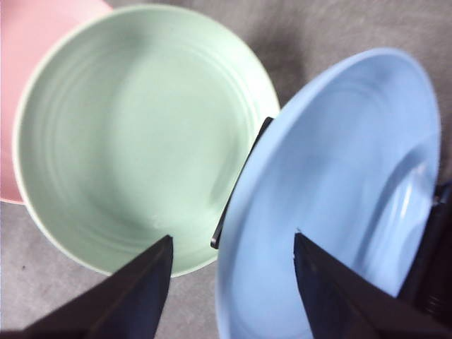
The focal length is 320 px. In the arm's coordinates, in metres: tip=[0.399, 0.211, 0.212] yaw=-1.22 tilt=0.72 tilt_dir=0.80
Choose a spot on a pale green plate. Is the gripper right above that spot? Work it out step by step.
Pale green plate: at (145, 109)
Going straight down, the gripper lands at: (234, 244)
Error right in the image ≈ -0.098 m
Error up in the image ≈ 0.103 m
Image right, in the arm's axes = (cos(yaw), sin(yaw)) = (cos(-1.22), sin(-1.22)) = (0.344, -0.939)
Image up, in the arm's axes = (-sin(yaw), cos(yaw)) = (0.939, 0.344)
Move = error right * image right + error up * image up = -0.098 * (0.344, -0.939) + 0.103 * (0.939, 0.344) = (0.063, 0.127) m
Target = tip + move = (0.399, 0.211) + (0.063, 0.127) = (0.462, 0.338) m
Distance to move = sqrt(0.063^2 + 0.127^2) = 0.142 m
Lined up (within 0.02 m)? 0.142 >= 0.02, so no
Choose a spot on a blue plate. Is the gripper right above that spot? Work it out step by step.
Blue plate: at (341, 171)
Going straight down, the gripper lands at: (234, 244)
Error right in the image ≈ 0.040 m
Error up in the image ≈ 0.047 m
Image right, in the arm's axes = (cos(yaw), sin(yaw)) = (cos(-1.22), sin(-1.22)) = (0.344, -0.939)
Image up, in the arm's axes = (-sin(yaw), cos(yaw)) = (0.939, 0.344)
Move = error right * image right + error up * image up = 0.040 * (0.344, -0.939) + 0.047 * (0.939, 0.344) = (0.058, -0.021) m
Target = tip + move = (0.399, 0.211) + (0.058, -0.021) = (0.457, 0.190) m
Distance to move = sqrt(0.058^2 + (-0.021)^2) = 0.062 m
Lined up (within 0.02 m)? 0.062 >= 0.02, so no
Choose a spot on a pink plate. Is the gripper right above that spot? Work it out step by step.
Pink plate: at (33, 24)
Going straight down, the gripper lands at: (234, 244)
Error right in the image ≈ -0.227 m
Error up in the image ≈ 0.208 m
Image right, in the arm's axes = (cos(yaw), sin(yaw)) = (cos(-1.22), sin(-1.22)) = (0.344, -0.939)
Image up, in the arm's axes = (-sin(yaw), cos(yaw)) = (0.939, 0.344)
Move = error right * image right + error up * image up = -0.227 * (0.344, -0.939) + 0.208 * (0.939, 0.344) = (0.117, 0.285) m
Target = tip + move = (0.399, 0.211) + (0.117, 0.285) = (0.516, 0.496) m
Distance to move = sqrt(0.117^2 + 0.285^2) = 0.308 m
Lined up (within 0.02 m)? 0.308 >= 0.02, so no
